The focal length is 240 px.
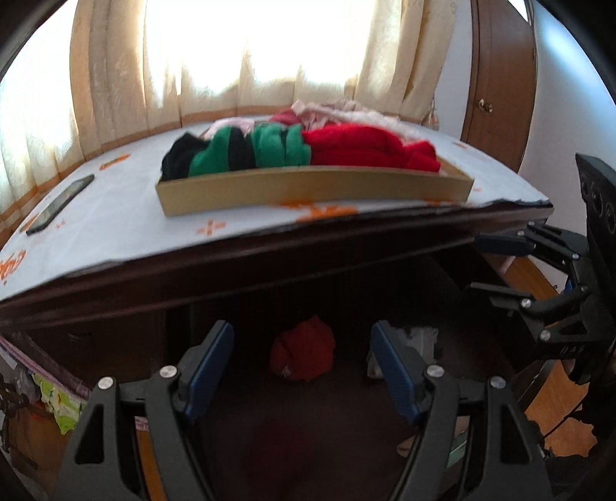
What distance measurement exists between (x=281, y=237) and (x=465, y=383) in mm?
128

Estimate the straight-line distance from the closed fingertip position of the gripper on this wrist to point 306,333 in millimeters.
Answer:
100

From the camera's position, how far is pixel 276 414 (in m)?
0.188

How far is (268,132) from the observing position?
16.9 cm

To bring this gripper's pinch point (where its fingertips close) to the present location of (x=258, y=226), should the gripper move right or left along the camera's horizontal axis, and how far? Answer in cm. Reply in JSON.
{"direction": "left", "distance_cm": 2.7}

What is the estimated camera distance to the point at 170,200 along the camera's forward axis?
0.153 metres

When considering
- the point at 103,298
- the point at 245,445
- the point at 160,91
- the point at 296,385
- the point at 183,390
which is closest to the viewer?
the point at 183,390

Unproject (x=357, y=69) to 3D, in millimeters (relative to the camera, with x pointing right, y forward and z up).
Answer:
(164, 503, 571)

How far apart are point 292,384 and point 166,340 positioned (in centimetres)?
12.5

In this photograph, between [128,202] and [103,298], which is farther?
[128,202]

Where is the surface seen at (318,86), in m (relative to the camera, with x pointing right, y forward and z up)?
(0.047, 0.522, 0.493)

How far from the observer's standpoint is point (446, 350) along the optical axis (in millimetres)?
235

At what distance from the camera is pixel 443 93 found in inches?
24.39

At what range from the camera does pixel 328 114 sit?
22.9 cm

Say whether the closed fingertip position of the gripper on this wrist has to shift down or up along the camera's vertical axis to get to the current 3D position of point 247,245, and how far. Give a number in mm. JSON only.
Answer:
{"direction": "up", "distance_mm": 46}

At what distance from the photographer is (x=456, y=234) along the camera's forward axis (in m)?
0.212

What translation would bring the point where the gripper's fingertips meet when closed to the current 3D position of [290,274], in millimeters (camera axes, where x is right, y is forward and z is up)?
(-8, 47, 27)

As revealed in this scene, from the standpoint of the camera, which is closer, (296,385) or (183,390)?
(183,390)

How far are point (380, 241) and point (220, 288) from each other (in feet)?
0.419

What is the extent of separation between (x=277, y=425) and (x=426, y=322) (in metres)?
0.214

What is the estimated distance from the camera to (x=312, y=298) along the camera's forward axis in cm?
28.9

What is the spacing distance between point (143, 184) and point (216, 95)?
0.425 m

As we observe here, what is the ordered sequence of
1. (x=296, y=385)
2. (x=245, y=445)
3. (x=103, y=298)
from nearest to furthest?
1. (x=103, y=298)
2. (x=245, y=445)
3. (x=296, y=385)

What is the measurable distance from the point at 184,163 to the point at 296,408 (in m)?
0.235

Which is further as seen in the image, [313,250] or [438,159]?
[438,159]

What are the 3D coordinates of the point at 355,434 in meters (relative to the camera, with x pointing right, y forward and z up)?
(0.050, 0.172, -0.158)

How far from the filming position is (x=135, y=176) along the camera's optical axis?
243 mm
